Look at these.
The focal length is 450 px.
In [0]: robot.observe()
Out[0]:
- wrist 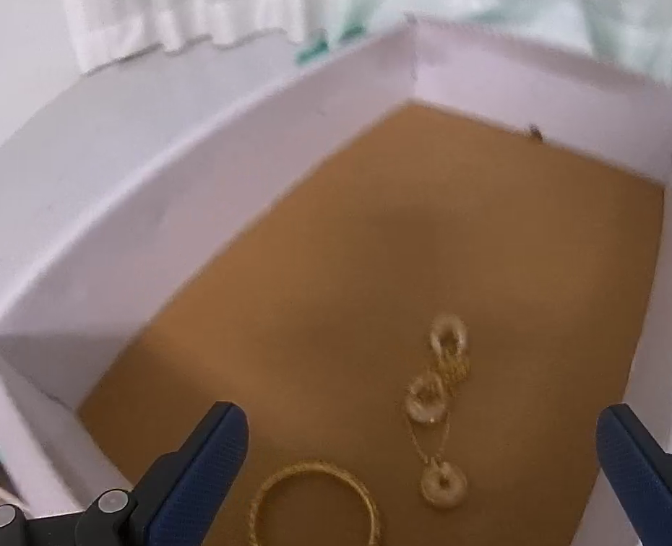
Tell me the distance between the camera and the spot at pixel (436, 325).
26.2 centimeters
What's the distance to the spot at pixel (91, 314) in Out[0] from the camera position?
24.9 centimeters
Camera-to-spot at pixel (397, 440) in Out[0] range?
21.8 centimeters
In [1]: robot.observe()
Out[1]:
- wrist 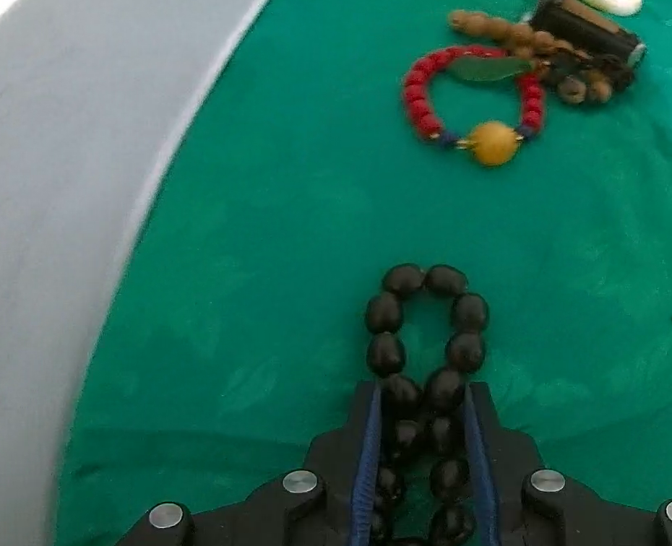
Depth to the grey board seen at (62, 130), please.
10.3 centimeters
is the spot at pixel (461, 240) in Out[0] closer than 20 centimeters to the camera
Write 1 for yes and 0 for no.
0
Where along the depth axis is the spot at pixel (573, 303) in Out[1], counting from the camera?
13.6 centimeters
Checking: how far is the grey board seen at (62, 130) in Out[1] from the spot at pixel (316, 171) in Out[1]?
9.3 centimeters
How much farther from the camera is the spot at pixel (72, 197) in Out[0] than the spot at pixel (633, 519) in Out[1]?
42.1 centimeters
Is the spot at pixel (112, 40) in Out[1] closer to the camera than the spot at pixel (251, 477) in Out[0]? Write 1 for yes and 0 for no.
1
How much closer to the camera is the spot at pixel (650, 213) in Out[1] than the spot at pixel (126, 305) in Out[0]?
12.2 centimeters
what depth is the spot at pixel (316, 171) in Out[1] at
16.3 centimeters
